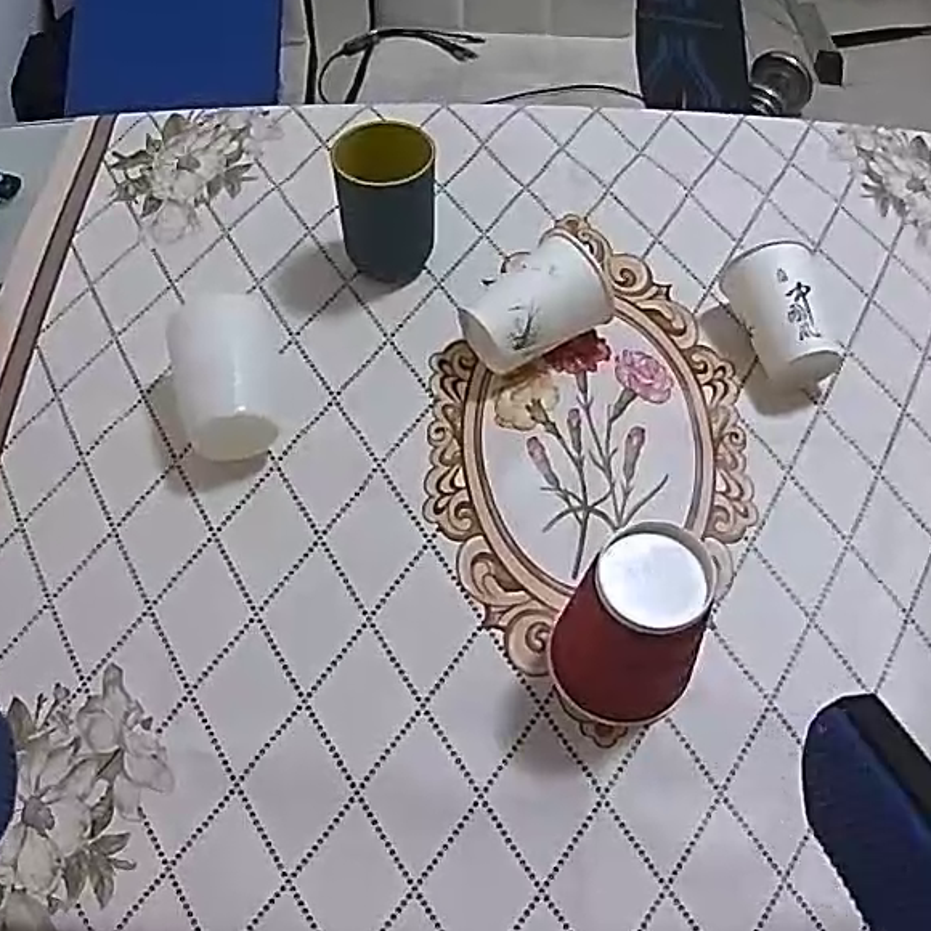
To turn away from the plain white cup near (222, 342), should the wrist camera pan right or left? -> right
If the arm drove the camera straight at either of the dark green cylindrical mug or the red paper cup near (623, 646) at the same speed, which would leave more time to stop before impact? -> the dark green cylindrical mug
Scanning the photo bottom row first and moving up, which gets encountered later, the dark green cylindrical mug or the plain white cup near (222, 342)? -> the dark green cylindrical mug
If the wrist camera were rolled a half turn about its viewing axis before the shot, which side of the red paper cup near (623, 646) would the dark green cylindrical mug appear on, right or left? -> right
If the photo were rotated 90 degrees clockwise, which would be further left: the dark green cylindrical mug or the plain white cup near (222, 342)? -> the plain white cup
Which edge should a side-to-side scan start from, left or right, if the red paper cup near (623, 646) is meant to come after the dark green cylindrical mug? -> left
